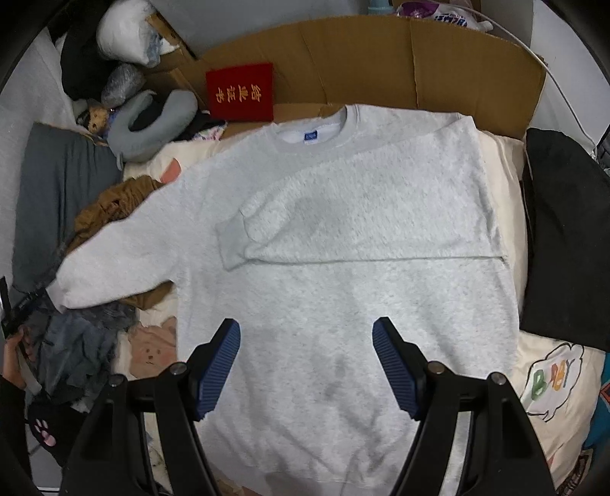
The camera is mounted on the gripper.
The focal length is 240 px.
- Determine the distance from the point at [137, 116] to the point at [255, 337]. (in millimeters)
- 746 mm.
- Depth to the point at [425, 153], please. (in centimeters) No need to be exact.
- 32 cm.
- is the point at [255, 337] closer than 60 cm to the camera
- Yes.
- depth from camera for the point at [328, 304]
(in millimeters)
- 329 mm.
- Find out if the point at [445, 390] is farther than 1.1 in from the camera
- Yes.
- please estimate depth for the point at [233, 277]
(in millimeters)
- 405 mm.
